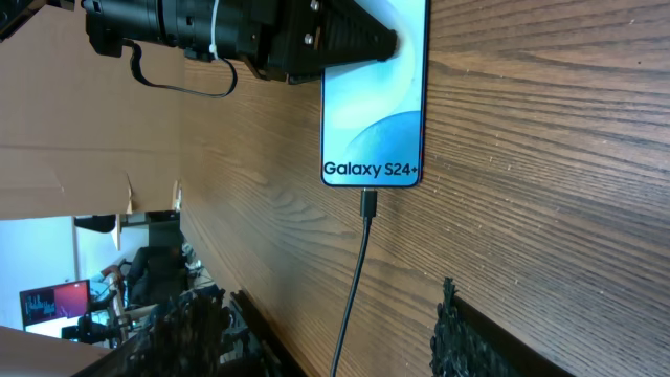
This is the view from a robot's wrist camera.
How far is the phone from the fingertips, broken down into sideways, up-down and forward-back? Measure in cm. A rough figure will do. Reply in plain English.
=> The phone is 3 cm right, 3 cm up and 19 cm forward.
